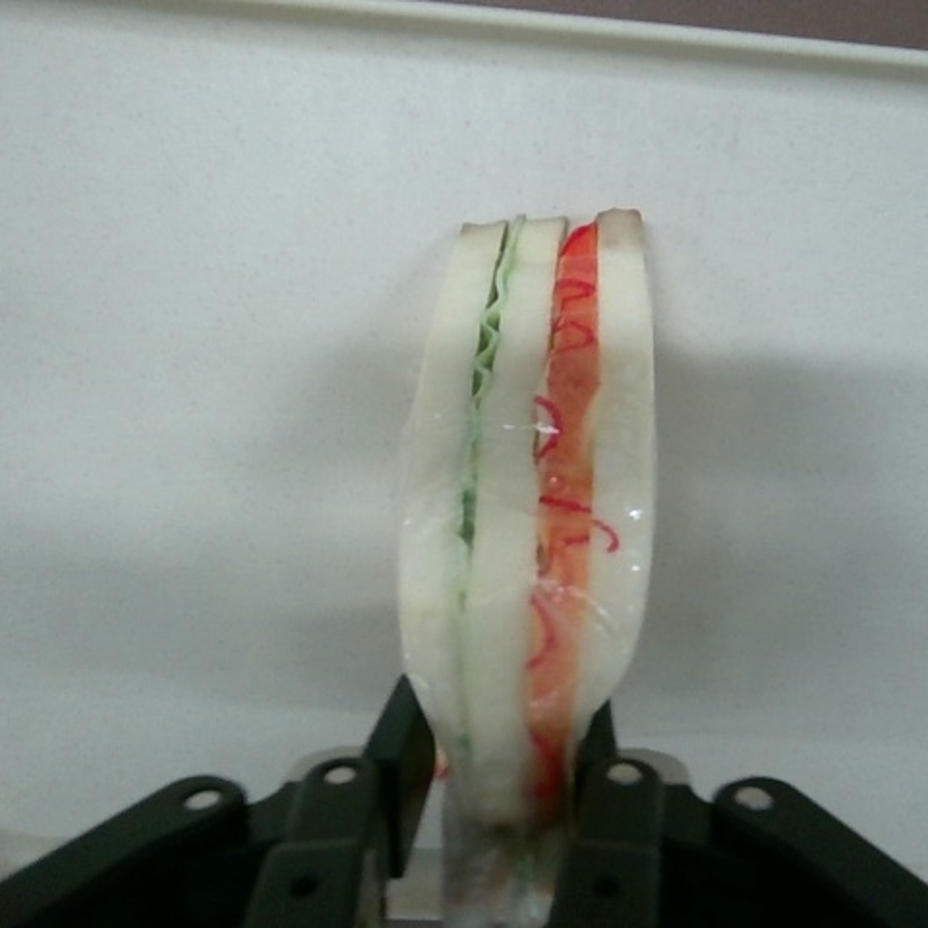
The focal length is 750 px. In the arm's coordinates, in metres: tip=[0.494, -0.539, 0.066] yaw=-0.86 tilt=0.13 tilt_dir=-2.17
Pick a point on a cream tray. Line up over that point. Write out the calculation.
Cream tray: pixel (169, 389)
Spot straight below the gripper: (506, 714)
Error right in the image ≈ -0.089 m
Error up in the image ≈ 0.062 m
Image right, in the arm's axes = (cos(yaw), sin(yaw)) = (cos(-0.86), sin(-0.86)) = (0.652, -0.758)
Image up, in the arm's axes = (-sin(yaw), cos(yaw)) = (0.758, 0.652)
Move = error right × image right + error up × image up = -0.089 × (0.652, -0.758) + 0.062 × (0.758, 0.652) = (-0.011, 0.108) m
Target = tip + move = (0.494, -0.539) + (-0.011, 0.108) = (0.483, -0.431) m
Distance to move = √((-0.011)² + 0.108²) = 0.109 m
Lined up before moving (within 0.02 m)? 0.109 ≥ 0.02, so no
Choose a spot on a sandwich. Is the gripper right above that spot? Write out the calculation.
Sandwich: pixel (528, 522)
Spot straight below the gripper: (506, 714)
Error right in the image ≈ 0.007 m
Error up in the image ≈ 0.054 m
Image right, in the arm's axes = (cos(yaw), sin(yaw)) = (cos(-0.86), sin(-0.86)) = (0.652, -0.758)
Image up, in the arm's axes = (-sin(yaw), cos(yaw)) = (0.758, 0.652)
Move = error right × image right + error up × image up = 0.007 × (0.652, -0.758) + 0.054 × (0.758, 0.652) = (0.045, 0.030) m
Target = tip + move = (0.494, -0.539) + (0.045, 0.030) = (0.539, -0.509) m
Distance to move = √(0.045² + 0.030²) = 0.054 m
Lined up (within 0.02 m)? 0.054 ≥ 0.02, so no
